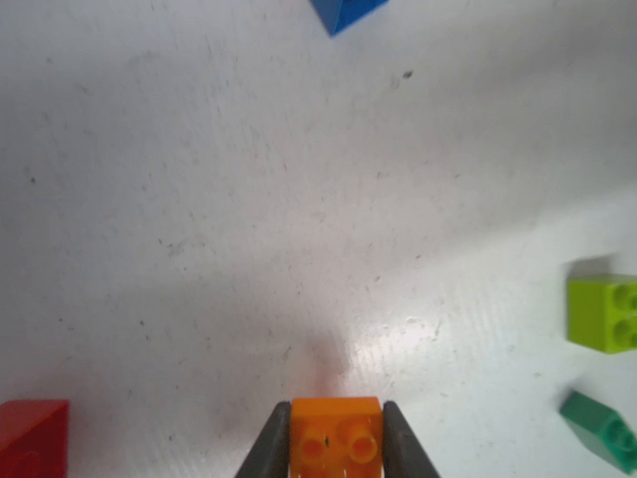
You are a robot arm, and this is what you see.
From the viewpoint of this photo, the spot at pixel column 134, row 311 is 10.3cm away.
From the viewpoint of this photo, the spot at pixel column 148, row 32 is 10.6cm away.
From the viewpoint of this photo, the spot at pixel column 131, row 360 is 10.3cm away.
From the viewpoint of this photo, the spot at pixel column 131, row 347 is 10.3cm away.
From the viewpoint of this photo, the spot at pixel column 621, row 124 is 13.8cm away.
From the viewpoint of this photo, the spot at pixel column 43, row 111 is 10.1cm away.
